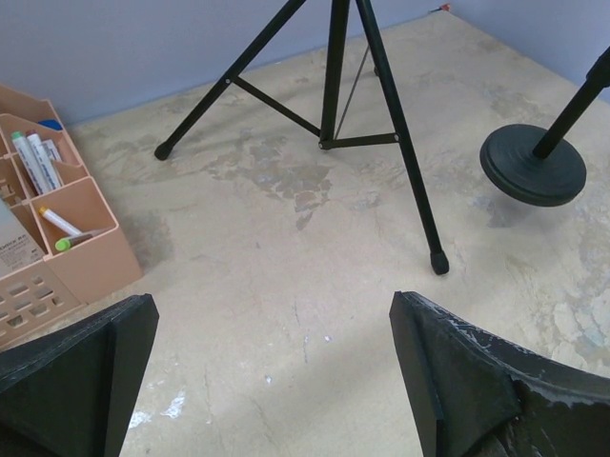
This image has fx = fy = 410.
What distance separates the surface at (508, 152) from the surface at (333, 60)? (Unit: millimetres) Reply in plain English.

The distance is about 222 mm.

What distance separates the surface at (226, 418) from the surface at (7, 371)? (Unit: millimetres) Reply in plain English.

The distance is about 320 mm.

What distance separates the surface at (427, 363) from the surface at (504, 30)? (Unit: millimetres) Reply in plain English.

The distance is about 888 mm.

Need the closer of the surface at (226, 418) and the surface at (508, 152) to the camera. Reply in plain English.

It looks like the surface at (226, 418) is nearer.

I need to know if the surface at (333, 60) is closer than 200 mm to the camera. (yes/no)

No.

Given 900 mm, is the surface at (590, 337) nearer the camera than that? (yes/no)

Yes.

